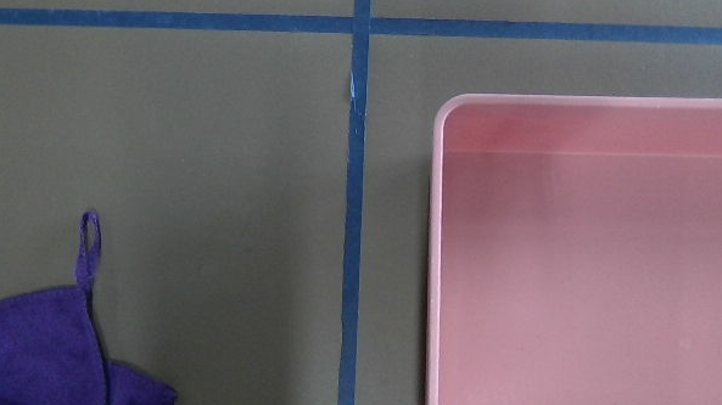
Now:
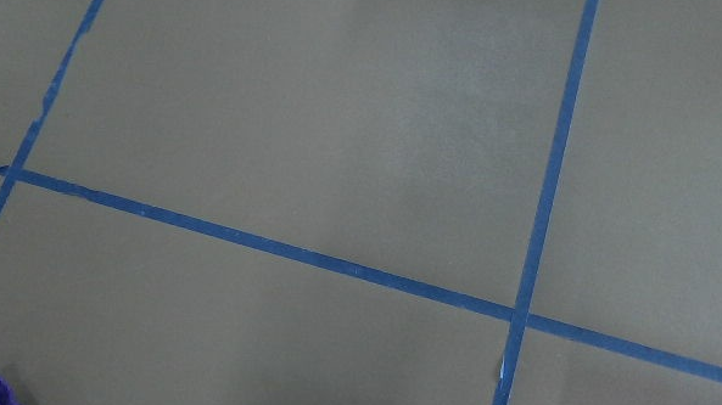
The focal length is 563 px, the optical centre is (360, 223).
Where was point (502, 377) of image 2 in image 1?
[354, 96]
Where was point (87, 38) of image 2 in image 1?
out of view
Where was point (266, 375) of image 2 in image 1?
[95, 162]
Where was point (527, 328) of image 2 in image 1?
[372, 36]
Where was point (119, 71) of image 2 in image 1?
out of view
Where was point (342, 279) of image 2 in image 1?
[151, 33]
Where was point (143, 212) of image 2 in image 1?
out of view
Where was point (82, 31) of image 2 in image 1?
out of view
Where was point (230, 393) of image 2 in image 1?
[63, 191]
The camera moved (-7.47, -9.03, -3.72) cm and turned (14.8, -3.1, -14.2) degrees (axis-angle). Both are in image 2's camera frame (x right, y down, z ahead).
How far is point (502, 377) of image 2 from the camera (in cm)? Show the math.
In image 1: (354, 96)
Lens distortion: small
With the camera's turn undone = (354, 96) rotated by (-14.8, 3.1, 14.2) degrees = (397, 248)
Shift in y = 248 - 377 = -129 px
Pixels from centre = 248 - 223 = 25 px
Depth = (focal length × move down - pixels from centre × move ahead) / shift = (563 × (-9.03) - 25 × (-3.72)) / (-129) = (-5083.89 - (-93)) / (-129) = -4990.89 / (-129) = 38.7 cm
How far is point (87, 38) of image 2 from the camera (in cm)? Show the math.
In image 1: out of view, so can't triangulate
Estimated depth ≈ 47.2 cm
